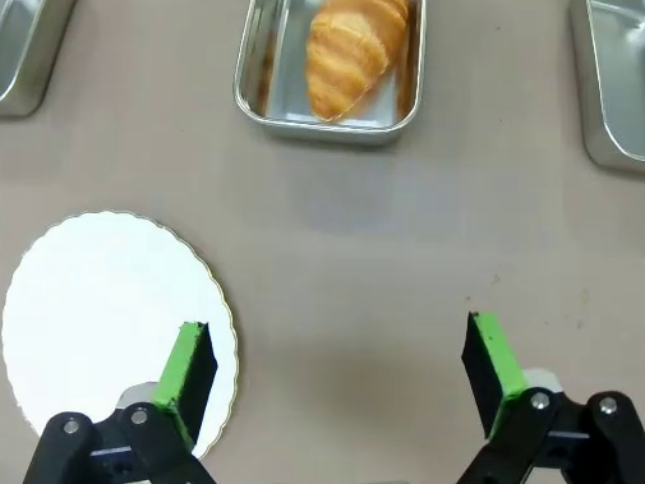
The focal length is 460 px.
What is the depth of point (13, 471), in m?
0.324
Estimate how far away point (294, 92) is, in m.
0.361
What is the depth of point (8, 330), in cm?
33.5
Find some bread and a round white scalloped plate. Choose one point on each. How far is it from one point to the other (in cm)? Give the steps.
Bread: pixel (360, 23), depth ≈ 31.6 cm
Round white scalloped plate: pixel (105, 289), depth ≈ 33.8 cm
Difference in the image plane ≈ 28.1 cm
Depth difference = 33.8 - 31.6 = 2.2 cm
Total distance = √(difference in the image plane² + depth difference²) = √(28.1² + 2.2²) = 28.2 cm
